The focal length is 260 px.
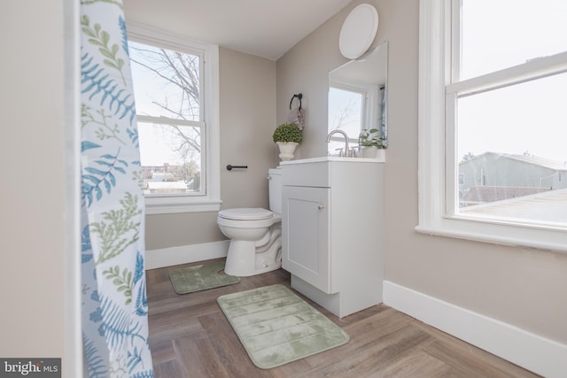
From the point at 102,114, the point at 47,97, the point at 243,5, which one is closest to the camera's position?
the point at 47,97

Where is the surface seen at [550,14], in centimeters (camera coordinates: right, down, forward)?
(110, -72, 106)

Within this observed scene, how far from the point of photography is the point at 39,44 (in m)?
0.36

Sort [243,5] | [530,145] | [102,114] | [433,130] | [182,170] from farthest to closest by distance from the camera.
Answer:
[182,170] → [243,5] → [433,130] → [530,145] → [102,114]

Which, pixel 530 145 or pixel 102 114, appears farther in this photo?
pixel 530 145

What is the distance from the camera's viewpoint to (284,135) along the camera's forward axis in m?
2.38

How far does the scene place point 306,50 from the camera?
7.74 feet

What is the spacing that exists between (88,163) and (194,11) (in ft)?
6.75

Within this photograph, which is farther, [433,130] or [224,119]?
[224,119]

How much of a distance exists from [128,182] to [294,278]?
1488mm

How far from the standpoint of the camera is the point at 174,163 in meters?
2.41

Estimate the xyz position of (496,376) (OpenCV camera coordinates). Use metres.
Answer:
(0.85, 0.75, 1.02)

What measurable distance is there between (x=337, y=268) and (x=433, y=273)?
1.67ft

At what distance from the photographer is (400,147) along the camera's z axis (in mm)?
1553

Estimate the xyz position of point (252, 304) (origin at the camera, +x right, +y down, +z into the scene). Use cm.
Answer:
(-19, 71, 158)

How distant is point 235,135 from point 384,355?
218 cm

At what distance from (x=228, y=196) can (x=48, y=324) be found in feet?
7.42

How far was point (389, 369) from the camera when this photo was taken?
1.06 meters

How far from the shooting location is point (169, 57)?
2402 mm

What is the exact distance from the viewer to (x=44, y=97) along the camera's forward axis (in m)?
0.37

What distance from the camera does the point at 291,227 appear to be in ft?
5.82

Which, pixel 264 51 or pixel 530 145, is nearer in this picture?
pixel 530 145

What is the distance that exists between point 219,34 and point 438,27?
5.84 ft
